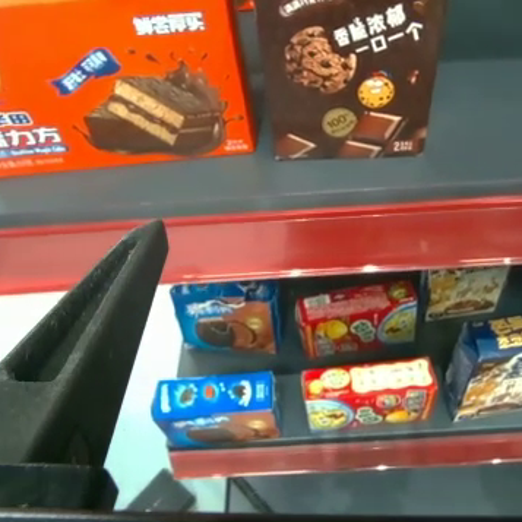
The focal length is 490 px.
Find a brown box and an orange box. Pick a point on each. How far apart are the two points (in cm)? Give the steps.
Brown box: pixel (348, 48), depth: about 22.8 cm
Orange box: pixel (66, 85), depth: about 25.0 cm
Difference across the image: about 14.4 cm
Depth difference = 25.0 - 22.8 = 2.2 cm
Distance = sqrt(difference across the image^2 + depth difference^2) = sqrt(14.4^2 + 2.2^2) = 14.6 cm
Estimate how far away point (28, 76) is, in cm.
24.5
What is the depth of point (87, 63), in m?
0.243
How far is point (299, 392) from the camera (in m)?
0.602
